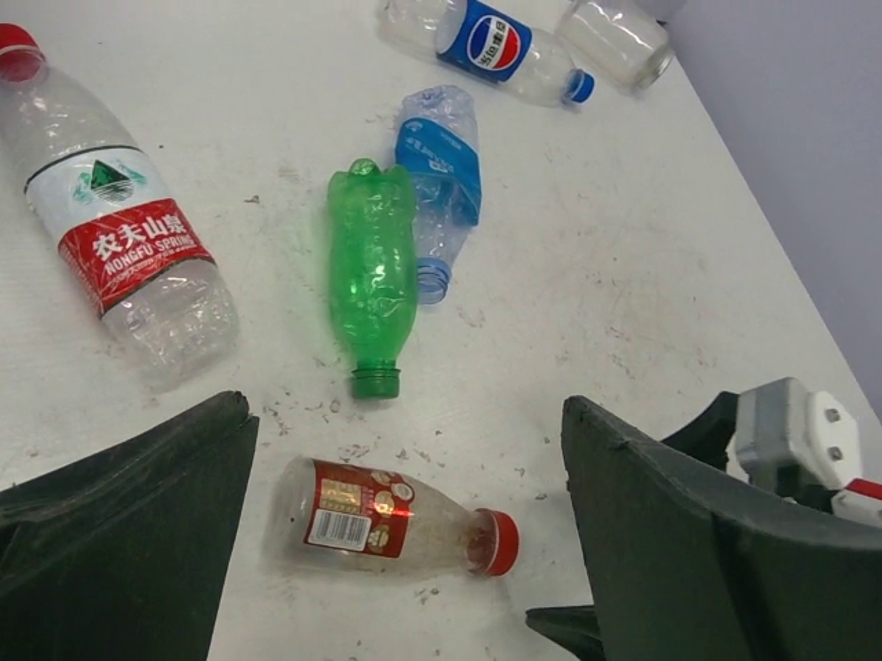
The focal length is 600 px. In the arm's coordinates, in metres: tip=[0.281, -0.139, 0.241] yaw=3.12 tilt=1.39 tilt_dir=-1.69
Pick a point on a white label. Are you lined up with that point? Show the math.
White label: at (104, 179)
Where the gripper would land if lowered vertically: (227, 538)
Gap right in the picture ≈ -0.104 m
Gap up in the picture ≈ 0.171 m
Picture right, in the arm's axes = (cos(yaw), sin(yaw)) = (cos(3.12), sin(3.12)) = (-1.000, 0.022)
Picture up, in the arm's axes = (-sin(yaw), cos(yaw)) = (-0.022, -1.000)
Move = gap right · picture right + gap up · picture up = -0.104 · (-1.000, 0.022) + 0.171 · (-0.022, -1.000) = (0.100, -0.173) m
Target = tip + move = (0.281, -0.139) + (0.100, -0.173) = (0.381, -0.312) m
Distance to move = √(0.100² + (-0.173)²) = 0.200 m
Lined up (within 0.02 m)? 0.200 ≥ 0.02, so no
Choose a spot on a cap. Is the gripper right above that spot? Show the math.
Cap: at (506, 544)
Where the gripper would land if lowered vertically: (227, 538)
Gap right in the picture ≈ 0.158 m
Gap up in the picture ≈ 0.003 m
Picture right, in the arm's axes = (cos(yaw), sin(yaw)) = (cos(3.12), sin(3.12)) = (-1.000, 0.022)
Picture up, in the arm's axes = (-sin(yaw), cos(yaw)) = (-0.022, -1.000)
Move = gap right · picture right + gap up · picture up = 0.158 · (-1.000, 0.022) + 0.003 · (-0.022, -1.000) = (-0.158, 0.000) m
Target = tip + move = (0.281, -0.139) + (-0.158, 0.000) = (0.123, -0.139) m
Distance to move = √((-0.158)² + 0.000²) = 0.158 m
Lined up (within 0.02 m)? 0.158 ≥ 0.02, so no
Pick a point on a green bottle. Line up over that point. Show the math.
Green bottle: at (372, 193)
Where the gripper would land if lowered vertically: (227, 538)
Gap right in the picture ≈ 0.047 m
Gap up in the picture ≈ 0.214 m
Picture right, in the arm's axes = (cos(yaw), sin(yaw)) = (cos(3.12), sin(3.12)) = (-1.000, 0.022)
Picture up, in the arm's axes = (-sin(yaw), cos(yaw)) = (-0.022, -1.000)
Move = gap right · picture right + gap up · picture up = 0.047 · (-1.000, 0.022) + 0.214 · (-0.022, -1.000) = (-0.052, -0.213) m
Target = tip + move = (0.281, -0.139) + (-0.052, -0.213) = (0.229, -0.352) m
Distance to move = √((-0.052)² + (-0.213)²) = 0.219 m
Already lined up (within 0.02 m)? 0.219 ≥ 0.02, so no
